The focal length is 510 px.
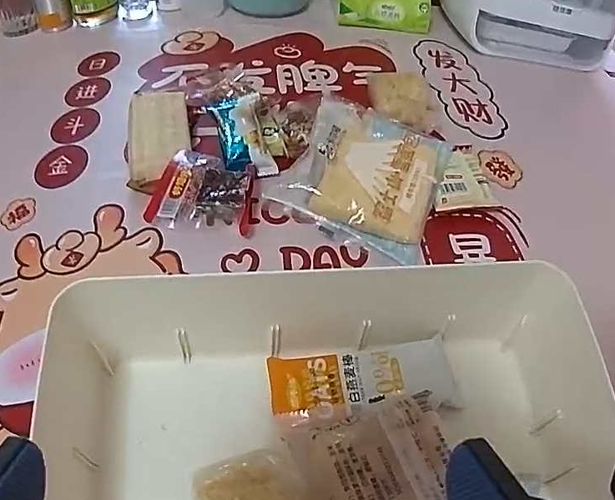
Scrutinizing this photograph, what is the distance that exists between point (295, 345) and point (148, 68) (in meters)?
0.410

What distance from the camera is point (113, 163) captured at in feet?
1.494

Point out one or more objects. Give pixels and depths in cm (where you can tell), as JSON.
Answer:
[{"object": "oat bar packet", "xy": [352, 376], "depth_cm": 31.3}, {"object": "clear printed wrapper", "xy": [381, 480]}, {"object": "white tray", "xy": [77, 371], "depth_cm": 27.1}]

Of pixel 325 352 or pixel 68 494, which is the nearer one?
pixel 68 494

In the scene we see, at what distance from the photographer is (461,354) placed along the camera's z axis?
1.145ft

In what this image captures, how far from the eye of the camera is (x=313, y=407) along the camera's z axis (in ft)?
0.980

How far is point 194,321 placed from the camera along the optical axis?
0.303 m

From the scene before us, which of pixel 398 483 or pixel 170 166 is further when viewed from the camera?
pixel 170 166

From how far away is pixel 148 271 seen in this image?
0.378m

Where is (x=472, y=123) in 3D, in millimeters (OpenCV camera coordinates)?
(185, -142, 538)

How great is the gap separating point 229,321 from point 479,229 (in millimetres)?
245

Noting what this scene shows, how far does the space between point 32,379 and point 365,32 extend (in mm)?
586

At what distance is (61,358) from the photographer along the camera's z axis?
0.828ft

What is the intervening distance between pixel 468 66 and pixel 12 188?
559 millimetres

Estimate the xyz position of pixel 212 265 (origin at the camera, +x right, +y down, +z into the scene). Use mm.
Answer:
(-72, 11, 386)

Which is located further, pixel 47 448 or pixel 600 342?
pixel 600 342

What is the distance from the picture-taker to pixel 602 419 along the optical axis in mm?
247

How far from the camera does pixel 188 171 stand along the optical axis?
41.9cm
